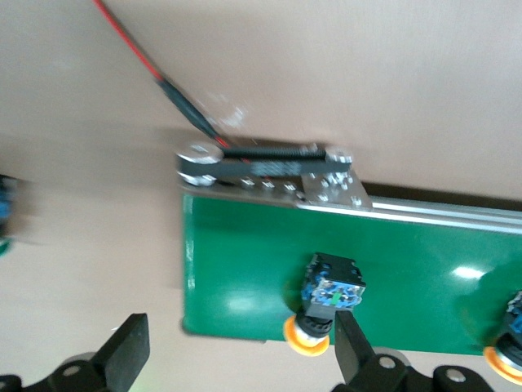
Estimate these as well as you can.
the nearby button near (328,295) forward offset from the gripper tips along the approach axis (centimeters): 6.9
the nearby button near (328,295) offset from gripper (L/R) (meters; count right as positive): 0.058
